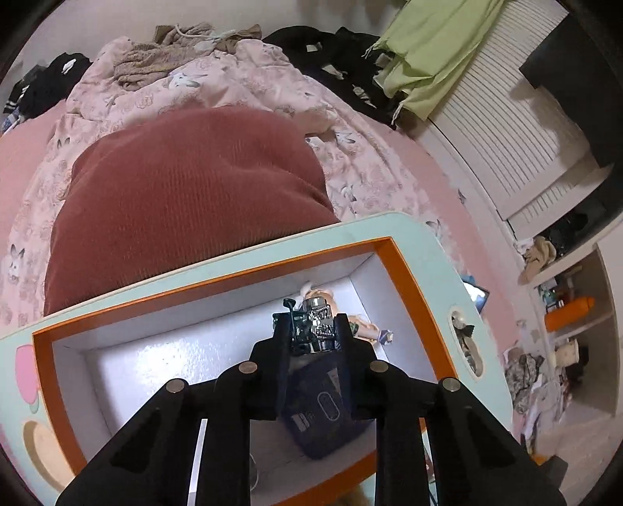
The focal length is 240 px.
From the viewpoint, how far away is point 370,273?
18.0 cm

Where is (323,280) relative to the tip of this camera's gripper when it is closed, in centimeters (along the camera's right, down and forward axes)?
(1.0, -2.0, 5.1)

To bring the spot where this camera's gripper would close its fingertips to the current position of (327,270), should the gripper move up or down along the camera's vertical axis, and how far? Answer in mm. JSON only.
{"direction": "up", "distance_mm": 29}

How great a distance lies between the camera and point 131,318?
0.100 meters

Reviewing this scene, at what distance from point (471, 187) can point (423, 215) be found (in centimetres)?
42.3

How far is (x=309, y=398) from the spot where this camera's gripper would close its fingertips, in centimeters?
5.3

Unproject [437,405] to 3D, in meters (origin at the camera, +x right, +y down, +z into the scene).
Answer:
(0.042, 0.048, 0.061)

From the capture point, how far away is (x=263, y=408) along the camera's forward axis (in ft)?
0.210

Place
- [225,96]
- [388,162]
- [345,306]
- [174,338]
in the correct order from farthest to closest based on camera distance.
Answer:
[388,162], [225,96], [345,306], [174,338]

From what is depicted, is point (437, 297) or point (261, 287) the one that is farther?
point (437, 297)

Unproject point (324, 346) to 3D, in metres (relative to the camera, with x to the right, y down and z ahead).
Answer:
(0.007, 0.044, 0.117)

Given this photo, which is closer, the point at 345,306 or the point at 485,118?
the point at 345,306

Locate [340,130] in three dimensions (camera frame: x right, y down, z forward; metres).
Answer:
(0.071, -0.325, 0.524)

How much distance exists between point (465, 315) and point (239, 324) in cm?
25.6

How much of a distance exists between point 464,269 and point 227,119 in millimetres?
554

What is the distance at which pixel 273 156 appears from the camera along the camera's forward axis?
0.224 meters

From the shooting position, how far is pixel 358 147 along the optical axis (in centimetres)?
51.8

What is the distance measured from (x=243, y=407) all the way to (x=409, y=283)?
0.428 feet

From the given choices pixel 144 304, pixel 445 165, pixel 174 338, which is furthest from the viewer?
pixel 445 165

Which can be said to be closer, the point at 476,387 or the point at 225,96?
the point at 476,387

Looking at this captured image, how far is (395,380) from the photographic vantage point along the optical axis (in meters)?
0.069

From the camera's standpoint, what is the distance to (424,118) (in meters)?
0.713

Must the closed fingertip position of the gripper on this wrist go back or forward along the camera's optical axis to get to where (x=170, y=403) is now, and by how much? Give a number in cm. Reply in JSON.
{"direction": "back", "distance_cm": 7.6}

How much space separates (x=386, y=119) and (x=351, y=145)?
433 millimetres

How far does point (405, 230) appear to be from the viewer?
272mm

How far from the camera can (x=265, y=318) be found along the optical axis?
0.169 metres

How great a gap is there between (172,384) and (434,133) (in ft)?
3.429
